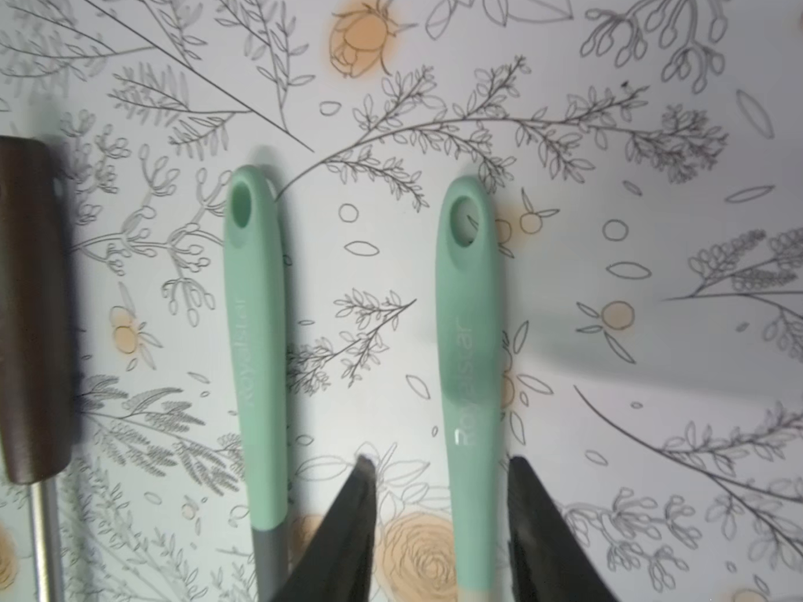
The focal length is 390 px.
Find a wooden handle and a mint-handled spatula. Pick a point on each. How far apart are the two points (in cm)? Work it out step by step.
Wooden handle: at (23, 251), depth: about 13.6 cm
Mint-handled spatula: at (254, 253), depth: about 12.2 cm
Gap in the image plane: about 8.7 cm
Depth gap = 13.6 - 12.2 = 1.4 cm
Distance = sqrt(gap in the image plane^2 + depth gap^2) = sqrt(8.7^2 + 1.4^2) = 8.8 cm
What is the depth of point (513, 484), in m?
0.087
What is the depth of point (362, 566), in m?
0.080
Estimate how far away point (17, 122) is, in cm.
14.6
